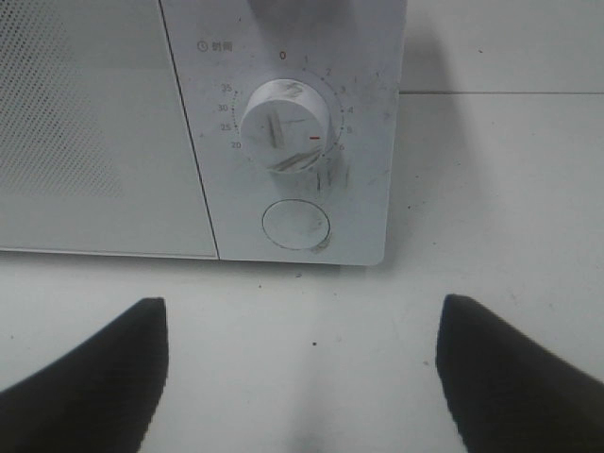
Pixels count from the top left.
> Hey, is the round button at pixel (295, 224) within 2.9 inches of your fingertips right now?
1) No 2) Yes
1
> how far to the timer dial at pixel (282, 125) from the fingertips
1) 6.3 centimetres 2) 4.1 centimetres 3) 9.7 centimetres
3
